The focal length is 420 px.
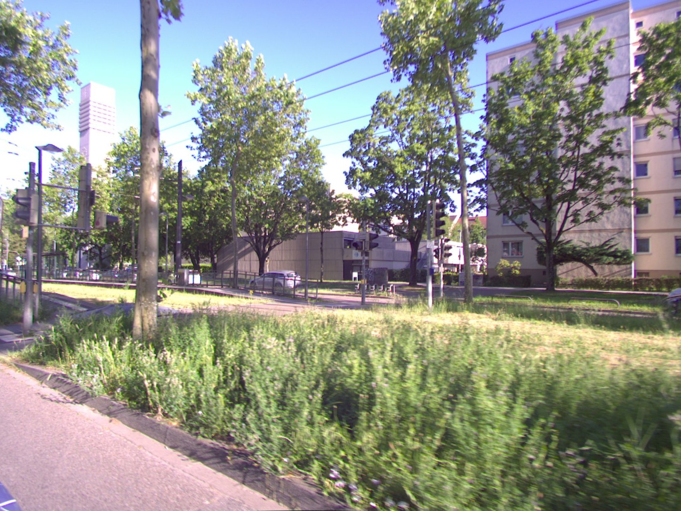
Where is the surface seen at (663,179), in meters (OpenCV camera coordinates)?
(23.28, -5.38, 32.56)

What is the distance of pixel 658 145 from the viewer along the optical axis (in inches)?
1290

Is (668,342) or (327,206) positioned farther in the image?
(327,206)

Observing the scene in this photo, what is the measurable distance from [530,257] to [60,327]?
3594cm

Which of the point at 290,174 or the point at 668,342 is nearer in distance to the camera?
the point at 668,342

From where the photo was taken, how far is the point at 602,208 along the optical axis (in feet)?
90.5

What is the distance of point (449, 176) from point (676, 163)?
51.5ft

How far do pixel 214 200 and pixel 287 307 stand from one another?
30024 mm

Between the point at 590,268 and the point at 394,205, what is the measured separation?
14.5 metres

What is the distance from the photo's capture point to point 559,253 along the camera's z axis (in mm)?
30856

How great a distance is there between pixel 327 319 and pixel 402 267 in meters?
41.9

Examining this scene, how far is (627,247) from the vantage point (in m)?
32.1

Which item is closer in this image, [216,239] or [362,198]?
[362,198]

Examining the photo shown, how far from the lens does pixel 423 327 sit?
965 cm

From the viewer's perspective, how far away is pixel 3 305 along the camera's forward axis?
10.5m

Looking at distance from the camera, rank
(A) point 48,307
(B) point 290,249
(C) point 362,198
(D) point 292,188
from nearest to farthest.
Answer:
(A) point 48,307
(C) point 362,198
(D) point 292,188
(B) point 290,249

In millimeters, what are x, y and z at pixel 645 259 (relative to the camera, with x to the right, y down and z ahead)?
(22345, 254, 33023)

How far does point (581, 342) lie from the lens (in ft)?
25.7

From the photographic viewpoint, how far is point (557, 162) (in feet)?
94.7

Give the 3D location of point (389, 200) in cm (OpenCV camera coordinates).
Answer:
(402, -442, 3563)

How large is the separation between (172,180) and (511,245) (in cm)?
2876

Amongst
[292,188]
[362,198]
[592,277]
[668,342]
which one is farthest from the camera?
[292,188]

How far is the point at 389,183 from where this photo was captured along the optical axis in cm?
3589
